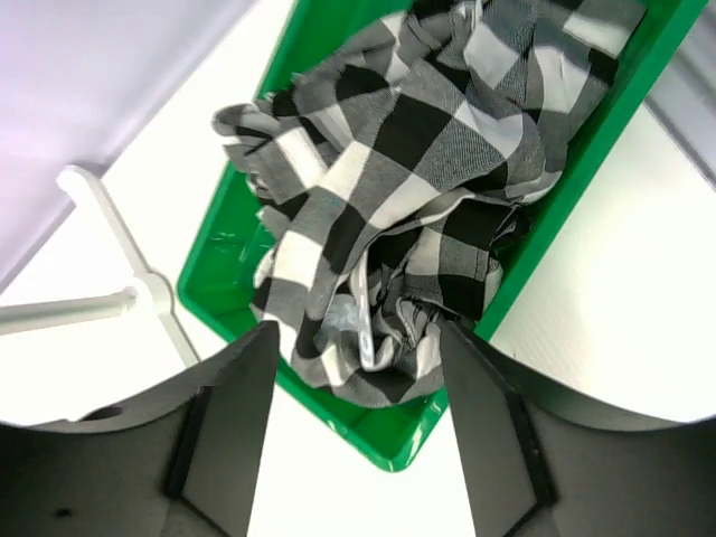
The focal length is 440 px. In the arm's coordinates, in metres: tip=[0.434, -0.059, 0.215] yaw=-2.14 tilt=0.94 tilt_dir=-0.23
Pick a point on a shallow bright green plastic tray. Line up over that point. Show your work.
Shallow bright green plastic tray: at (215, 280)
Going straight down, the gripper lands at: (455, 301)
Error right in the picture ≈ -0.218 m
Error up in the picture ≈ 0.014 m
Picture right, in the arm's axes = (cos(yaw), sin(yaw)) = (cos(-2.14), sin(-2.14)) = (-0.539, -0.842)
Picture up, in the arm's axes = (-sin(yaw), cos(yaw)) = (0.842, -0.539)
Move = error right × picture right + error up × picture up = -0.218 × (-0.539, -0.842) + 0.014 × (0.842, -0.539) = (0.129, 0.176) m
Goal = tip + move = (0.434, -0.059) + (0.129, 0.176) = (0.563, 0.117) m
Length of the move = √(0.129² + 0.176²) = 0.218 m
Lined up already (within 0.02 m)? 0.218 ≥ 0.02, so no
